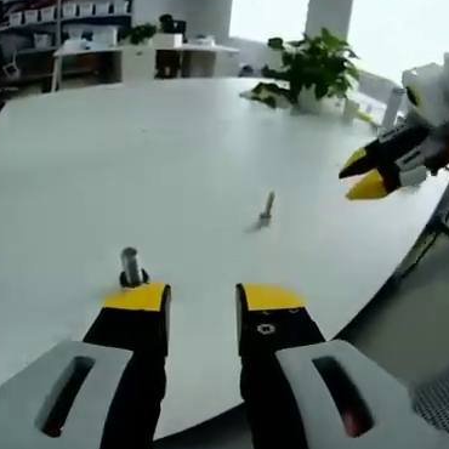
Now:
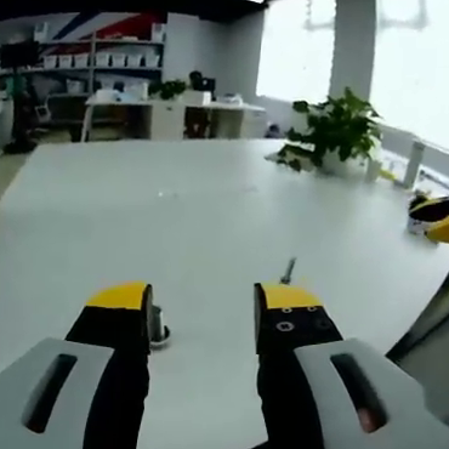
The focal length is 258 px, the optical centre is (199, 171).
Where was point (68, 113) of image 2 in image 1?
[37, 68]
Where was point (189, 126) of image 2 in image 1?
[161, 69]
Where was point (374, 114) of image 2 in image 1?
[351, 55]
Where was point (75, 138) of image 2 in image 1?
[45, 90]
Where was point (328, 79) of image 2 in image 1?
[304, 21]
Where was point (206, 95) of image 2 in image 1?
[178, 37]
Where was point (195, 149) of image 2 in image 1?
[168, 92]
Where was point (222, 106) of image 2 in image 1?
[194, 47]
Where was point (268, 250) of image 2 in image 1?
[246, 187]
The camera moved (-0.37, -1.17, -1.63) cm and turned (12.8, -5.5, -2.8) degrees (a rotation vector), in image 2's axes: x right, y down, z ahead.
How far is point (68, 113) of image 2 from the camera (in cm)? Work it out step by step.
Same point in image 1: (37, 68)
Lens distortion: too large to triangulate
Estimated depth ~ 460.5 cm
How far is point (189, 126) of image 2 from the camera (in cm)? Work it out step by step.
Same point in image 1: (161, 69)
Lens distortion: too large to triangulate
Estimated depth ~ 373.1 cm
